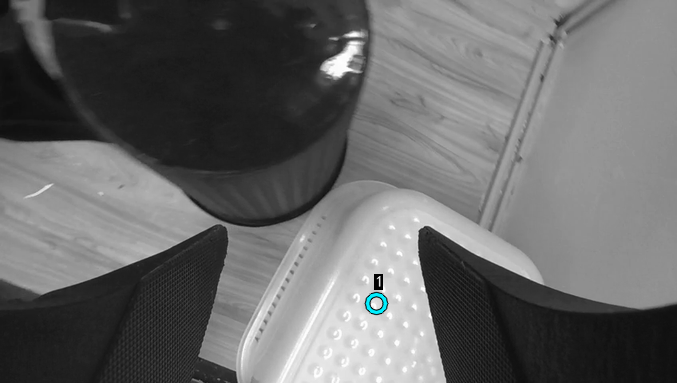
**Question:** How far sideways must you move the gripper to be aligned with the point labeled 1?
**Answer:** right by 0.044 metres

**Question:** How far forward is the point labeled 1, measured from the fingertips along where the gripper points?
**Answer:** around 0.044 metres

